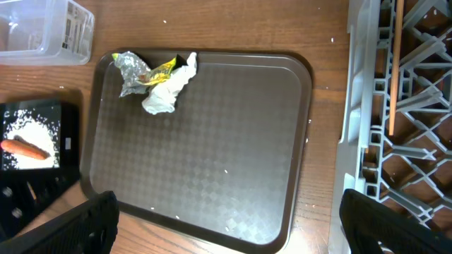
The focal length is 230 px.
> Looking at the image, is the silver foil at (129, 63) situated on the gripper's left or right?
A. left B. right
A
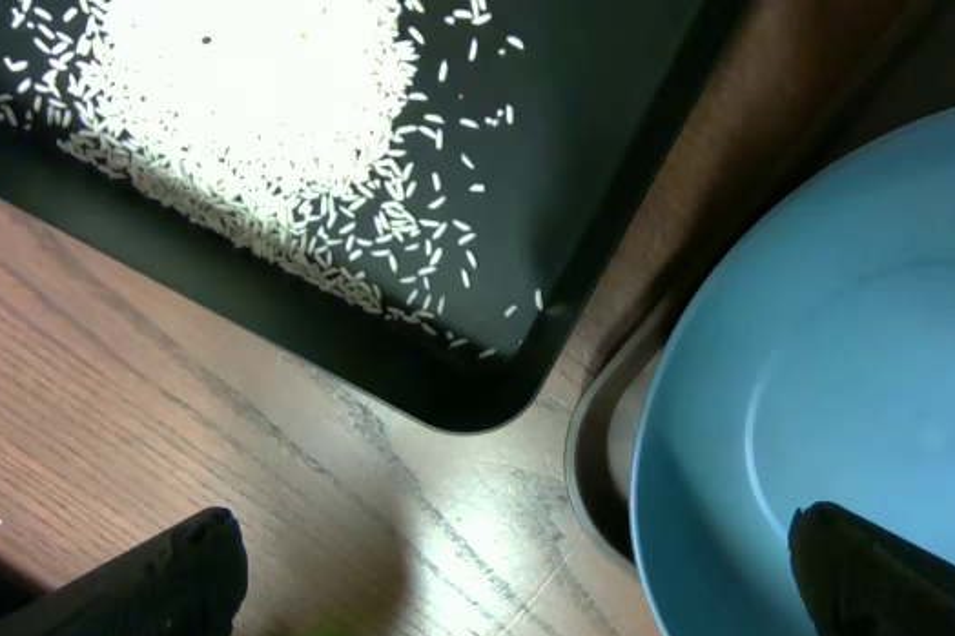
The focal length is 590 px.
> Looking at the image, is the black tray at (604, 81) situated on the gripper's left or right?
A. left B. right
B
